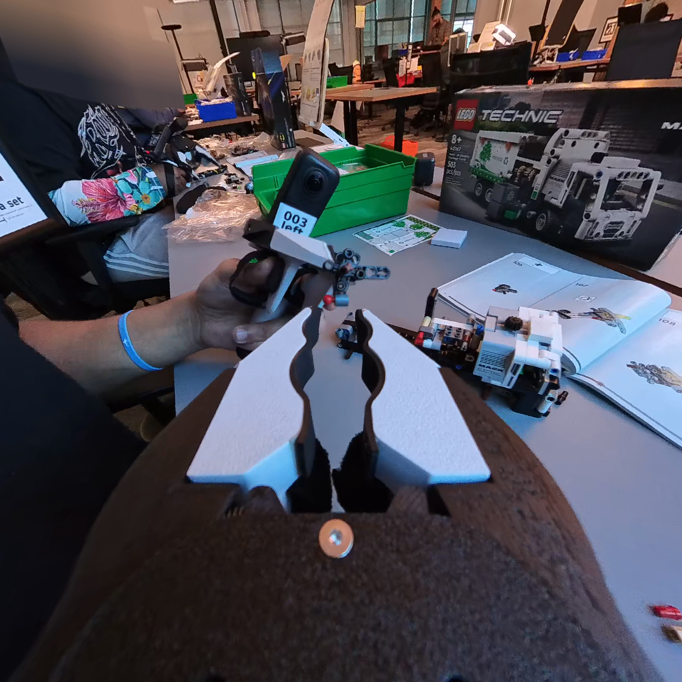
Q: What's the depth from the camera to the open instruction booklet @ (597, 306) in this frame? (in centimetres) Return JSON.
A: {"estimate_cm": 31.4}
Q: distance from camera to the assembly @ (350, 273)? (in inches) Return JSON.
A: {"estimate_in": 6.2}
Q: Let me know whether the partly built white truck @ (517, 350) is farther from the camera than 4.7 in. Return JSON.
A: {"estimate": true}
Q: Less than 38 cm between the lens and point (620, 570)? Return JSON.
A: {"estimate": true}
